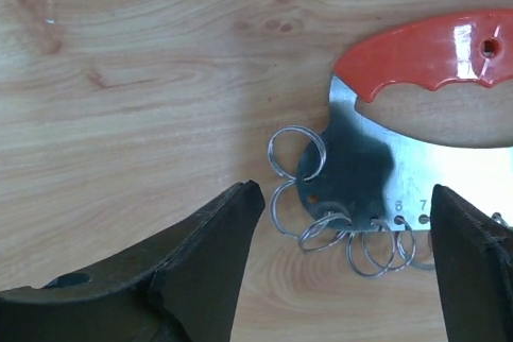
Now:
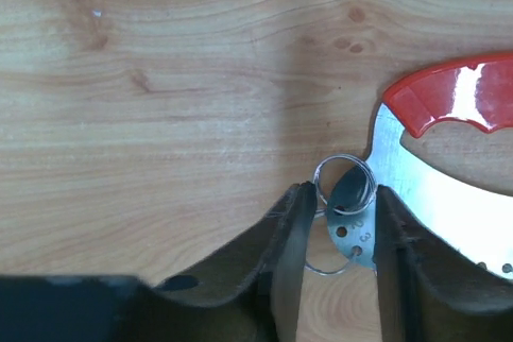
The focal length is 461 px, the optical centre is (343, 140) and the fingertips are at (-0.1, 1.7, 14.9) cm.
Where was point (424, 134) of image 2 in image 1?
[375, 98]
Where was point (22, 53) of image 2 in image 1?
out of view
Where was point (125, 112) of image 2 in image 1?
[85, 108]
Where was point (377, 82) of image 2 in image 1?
[310, 56]
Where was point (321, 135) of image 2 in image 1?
[264, 110]
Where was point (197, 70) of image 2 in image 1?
[145, 63]
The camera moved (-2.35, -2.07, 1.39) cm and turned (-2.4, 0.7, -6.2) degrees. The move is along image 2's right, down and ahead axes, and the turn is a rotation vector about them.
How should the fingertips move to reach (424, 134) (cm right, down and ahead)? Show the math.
Same point in image 1: (375, 98)
Lens distortion: small
Corrected for the turn = (375, 98) rotated by (2.4, -0.7, 6.2) degrees = (375, 82)
Disparity in y = 82 - 134 = -52 px
Pixels from centre = 82 - 140 = -58 px
Depth = (focal length * move down - pixels from centre * move ahead) / disparity = (461 * (-2.07) - (-58) * 1.39) / (-52) = (-954.27 - (-80.62)) / (-52) = -873.65 / (-52) = 16.8 cm
Right of the camera = (x - centre x) * depth / focal length = (424 - 343) * 16.8 / 461 = 3.0 cm
Down from the camera = (y - centre y) * depth / focal length = (134 - 140) * 16.8 / 461 = -0.2 cm
From the fingertips = (right, down, depth) - fingertips = (3.0, -0.2, 16.8) - (-0.1, 1.7, 14.9) = (3.1, -1.9, 1.9) cm
Between the fingers? no
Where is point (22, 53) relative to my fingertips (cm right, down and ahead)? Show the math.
Same point in image 1: out of view, so can't triangulate
Estimated depth ~ 15.6 cm
Right of the camera = (x - centre x) * depth / focal length = (22 - 343) * 15.6 / 461 = -10.9 cm
Down from the camera = (y - centre y) * depth / focal length = (53 - 140) * 15.6 / 461 = -2.9 cm
From the fingertips = (right, down, depth) - fingertips = (-10.9, -2.9, 15.6) - (-0.1, 1.7, 14.9) = (-10.8, -4.6, 0.7) cm
Between the fingers? no
